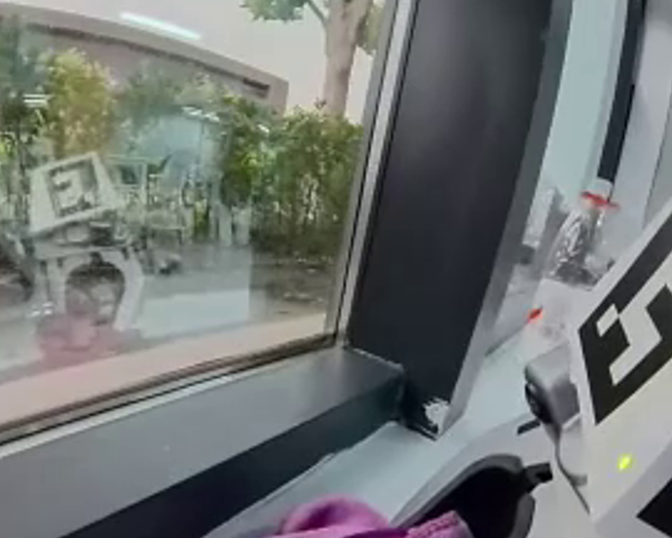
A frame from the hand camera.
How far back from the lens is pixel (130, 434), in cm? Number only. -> 16.2
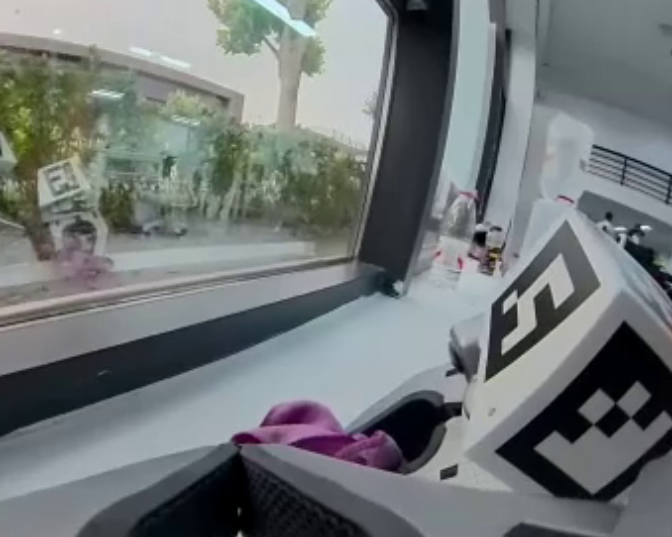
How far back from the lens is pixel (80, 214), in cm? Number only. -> 20.0
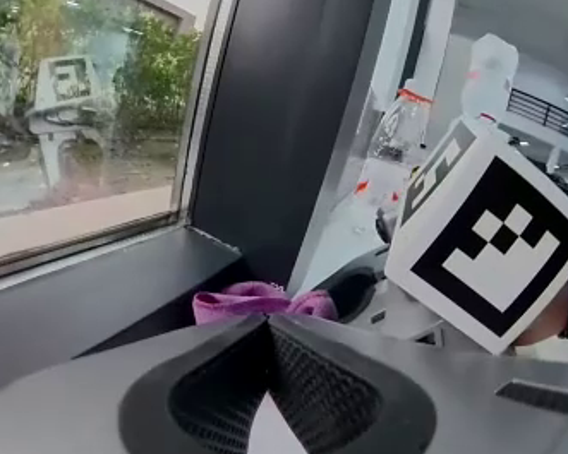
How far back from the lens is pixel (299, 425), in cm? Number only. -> 9.2
